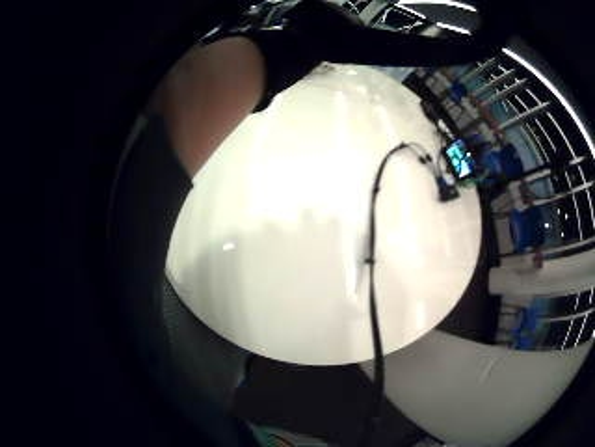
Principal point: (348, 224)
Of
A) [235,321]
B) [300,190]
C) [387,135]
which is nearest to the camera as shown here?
[235,321]

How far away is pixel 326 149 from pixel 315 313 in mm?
232

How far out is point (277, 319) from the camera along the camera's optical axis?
0.447 feet

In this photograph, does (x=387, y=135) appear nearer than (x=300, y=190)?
No

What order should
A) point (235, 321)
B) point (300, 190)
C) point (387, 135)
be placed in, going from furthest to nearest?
point (387, 135) → point (300, 190) → point (235, 321)

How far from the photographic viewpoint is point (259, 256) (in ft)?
0.49

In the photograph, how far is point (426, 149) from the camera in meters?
0.36

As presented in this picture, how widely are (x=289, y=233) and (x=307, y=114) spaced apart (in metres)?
0.23

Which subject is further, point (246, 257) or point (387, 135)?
point (387, 135)

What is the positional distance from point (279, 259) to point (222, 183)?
0.13m

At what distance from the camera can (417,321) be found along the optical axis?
20.1 cm

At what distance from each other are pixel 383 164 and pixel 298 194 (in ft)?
0.53

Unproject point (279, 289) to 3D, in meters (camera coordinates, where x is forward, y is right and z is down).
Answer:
(0.148, -0.076, 0.071)

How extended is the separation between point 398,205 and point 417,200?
56 millimetres

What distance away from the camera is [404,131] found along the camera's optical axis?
13.53 inches

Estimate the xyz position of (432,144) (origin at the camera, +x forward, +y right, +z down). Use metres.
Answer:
(0.392, 0.265, -0.257)

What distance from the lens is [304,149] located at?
0.21 metres

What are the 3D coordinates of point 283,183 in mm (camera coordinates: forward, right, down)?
(181, -84, -54)

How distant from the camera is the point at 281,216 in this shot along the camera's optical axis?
0.556 ft

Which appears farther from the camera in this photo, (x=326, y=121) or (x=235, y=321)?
(x=326, y=121)

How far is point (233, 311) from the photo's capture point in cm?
11.8

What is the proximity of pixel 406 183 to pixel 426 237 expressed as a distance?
110mm

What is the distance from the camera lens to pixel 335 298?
0.550 feet
